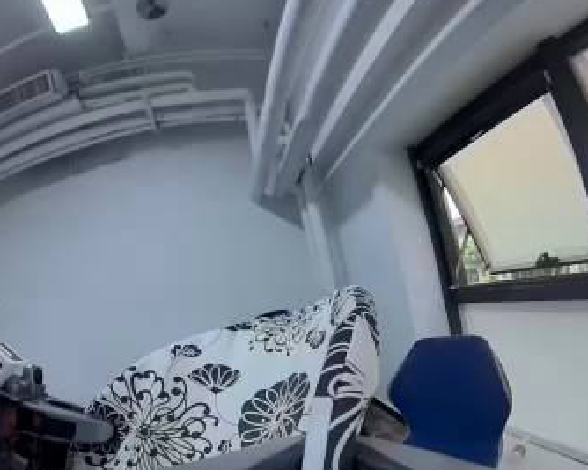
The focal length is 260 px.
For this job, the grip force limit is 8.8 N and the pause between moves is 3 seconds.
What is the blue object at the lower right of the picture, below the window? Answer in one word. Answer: Chair
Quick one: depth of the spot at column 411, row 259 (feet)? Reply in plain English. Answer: Somewhere near 4.3 feet.
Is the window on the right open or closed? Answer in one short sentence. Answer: The window is open.
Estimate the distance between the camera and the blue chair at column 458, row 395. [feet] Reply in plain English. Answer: I'd say 2.1 feet.
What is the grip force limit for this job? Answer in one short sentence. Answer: The grip force limit is 8.8 N.
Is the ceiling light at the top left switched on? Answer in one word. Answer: Yes
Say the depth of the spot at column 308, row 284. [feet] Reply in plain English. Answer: Roughly 7.2 feet from the viewpoint.
